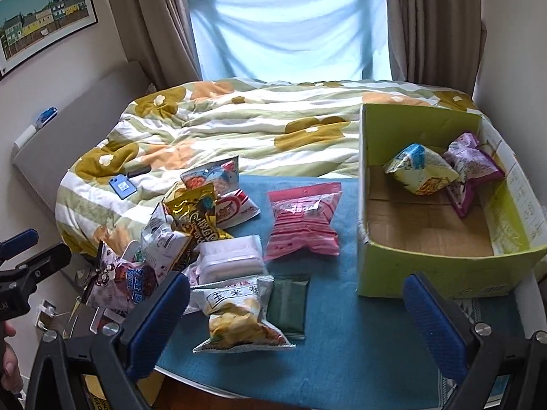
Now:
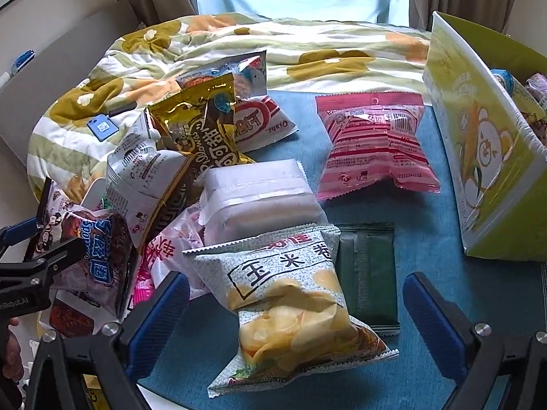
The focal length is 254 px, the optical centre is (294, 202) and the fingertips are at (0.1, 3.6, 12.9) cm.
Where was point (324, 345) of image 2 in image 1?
[246, 331]
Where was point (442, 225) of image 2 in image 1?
[346, 274]
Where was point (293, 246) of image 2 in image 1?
[239, 286]
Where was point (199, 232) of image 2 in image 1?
[196, 278]
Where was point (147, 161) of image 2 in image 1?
[166, 238]
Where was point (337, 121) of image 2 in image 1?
[276, 211]
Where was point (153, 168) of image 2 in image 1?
[170, 242]
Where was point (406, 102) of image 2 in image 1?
[326, 192]
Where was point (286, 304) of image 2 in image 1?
[229, 311]
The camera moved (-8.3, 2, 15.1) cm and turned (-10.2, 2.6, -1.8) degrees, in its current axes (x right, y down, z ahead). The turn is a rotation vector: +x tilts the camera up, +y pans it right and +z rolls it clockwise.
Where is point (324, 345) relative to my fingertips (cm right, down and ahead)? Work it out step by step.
In image 1: (246, 331)
Lens distortion: too large to triangulate
Depth ~ 11.2 cm
Right of the camera ~ 1.5 cm
Down from the camera ~ 7.2 cm
Offset = (right, down, depth) - fingertips = (1.5, 7.2, 11.2) - (0.1, 3.6, 12.9) = (1.4, 3.6, -1.7) cm
Is that point where the fingertips would close? no
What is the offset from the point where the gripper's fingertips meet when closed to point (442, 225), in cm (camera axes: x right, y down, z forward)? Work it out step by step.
In image 1: (346, 274)
Lens distortion: too large to triangulate
Depth ~ 20.8 cm
Right of the camera ~ 13.9 cm
Down from the camera ~ 2.1 cm
Offset = (right, down, depth) - fingertips = (13.9, 2.1, 20.8) - (0.1, 3.6, 12.9) = (13.8, -1.5, 7.9) cm
Is that point where the fingertips would close? no
